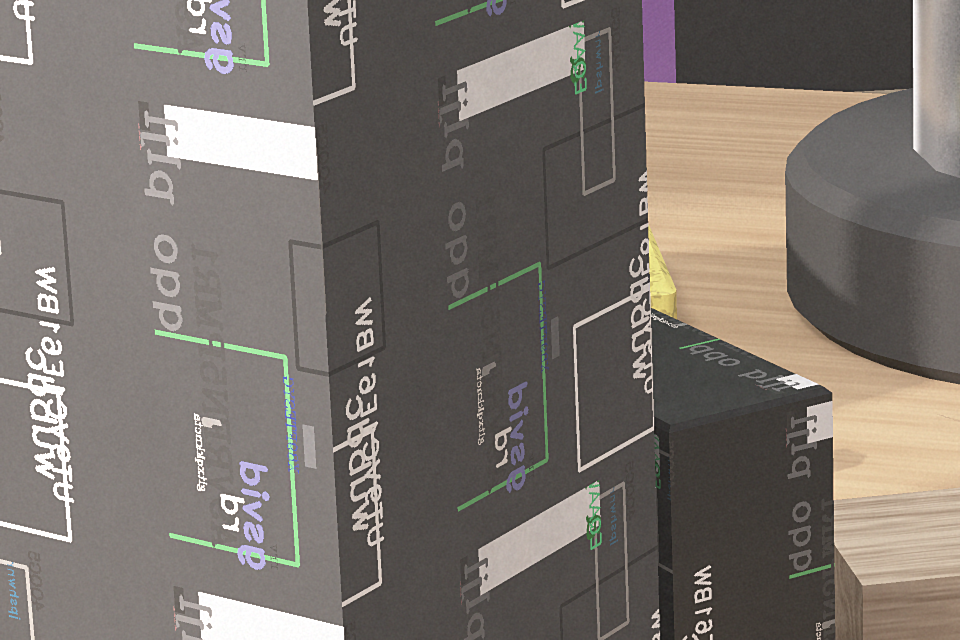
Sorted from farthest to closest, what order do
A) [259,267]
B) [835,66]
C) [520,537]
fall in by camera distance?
[835,66]
[520,537]
[259,267]

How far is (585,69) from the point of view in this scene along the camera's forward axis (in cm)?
45.8

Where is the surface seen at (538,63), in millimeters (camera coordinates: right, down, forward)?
(7, -31, 449)

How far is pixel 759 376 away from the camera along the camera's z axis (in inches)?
20.00

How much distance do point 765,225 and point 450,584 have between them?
1.401 ft

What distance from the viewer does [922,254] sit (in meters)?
0.75

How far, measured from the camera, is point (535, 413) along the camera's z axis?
461mm

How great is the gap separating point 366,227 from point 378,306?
0.01 meters

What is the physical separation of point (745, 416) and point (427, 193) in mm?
80

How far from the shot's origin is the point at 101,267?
439mm

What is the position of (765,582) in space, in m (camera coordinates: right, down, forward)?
(0.039, 0.036, 0.505)

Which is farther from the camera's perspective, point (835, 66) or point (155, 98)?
point (835, 66)

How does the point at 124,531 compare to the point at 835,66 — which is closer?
the point at 124,531

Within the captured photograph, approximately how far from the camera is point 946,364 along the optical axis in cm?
75.3

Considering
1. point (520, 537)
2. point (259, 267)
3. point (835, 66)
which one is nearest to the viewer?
point (259, 267)

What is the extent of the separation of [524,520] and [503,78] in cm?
5.7

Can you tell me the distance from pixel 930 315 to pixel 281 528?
13.35 inches

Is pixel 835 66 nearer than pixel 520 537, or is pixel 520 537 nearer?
pixel 520 537

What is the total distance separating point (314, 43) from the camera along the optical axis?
412mm

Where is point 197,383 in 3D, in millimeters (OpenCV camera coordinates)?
(-33, 7, 436)

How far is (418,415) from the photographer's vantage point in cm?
44.0

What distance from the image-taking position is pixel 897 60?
407.2 cm

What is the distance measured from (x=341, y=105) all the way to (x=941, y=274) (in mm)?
348
